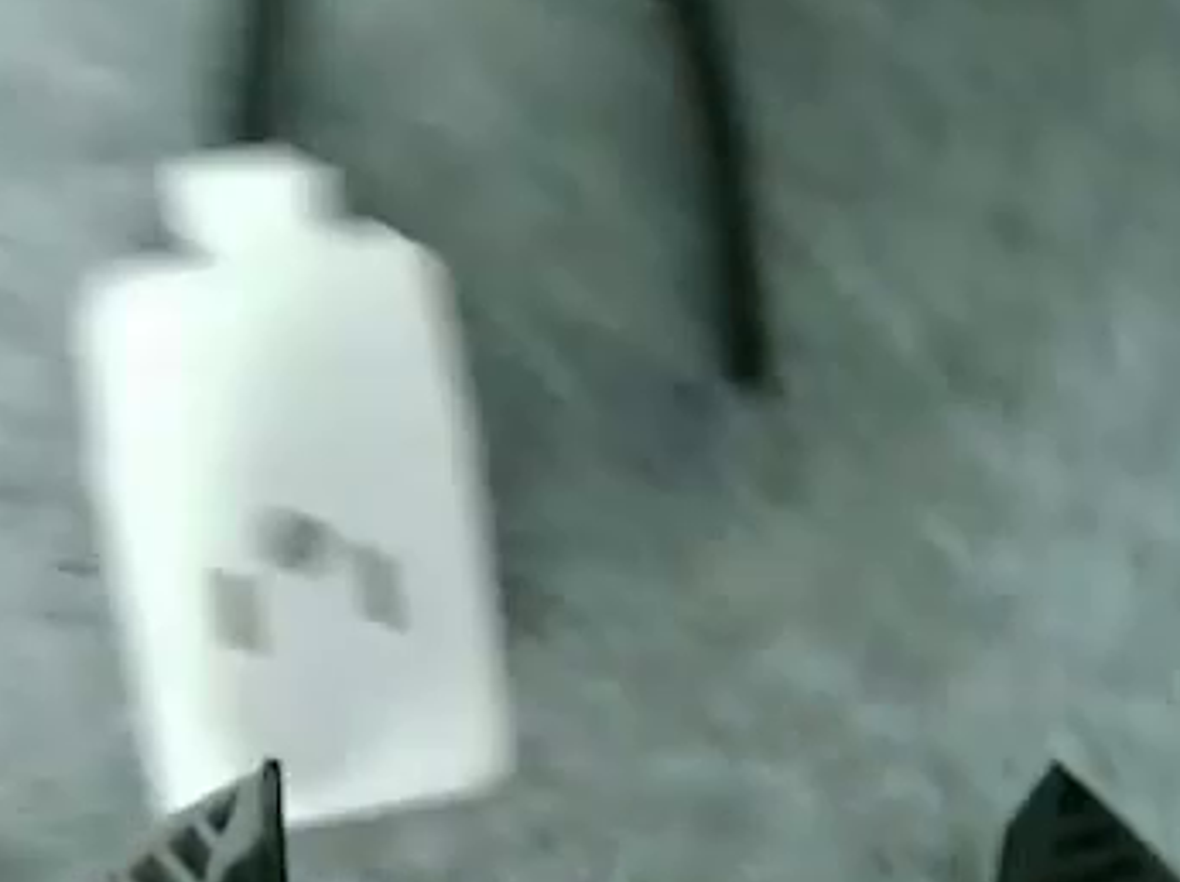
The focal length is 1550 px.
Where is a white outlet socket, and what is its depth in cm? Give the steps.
Pixel: (292, 576)
Edge pixels: (241, 147), (329, 818)
Size in pixels = √((329 − 241)² + (818 − 147)²) = 677 px
Real size ≈ 5.9 cm
Distance = focal length × real size / size in pixels = 1550 × 5.9 / 677 = 13.5 cm
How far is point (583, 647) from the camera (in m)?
0.14
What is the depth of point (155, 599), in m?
0.13
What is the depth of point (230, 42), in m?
0.12
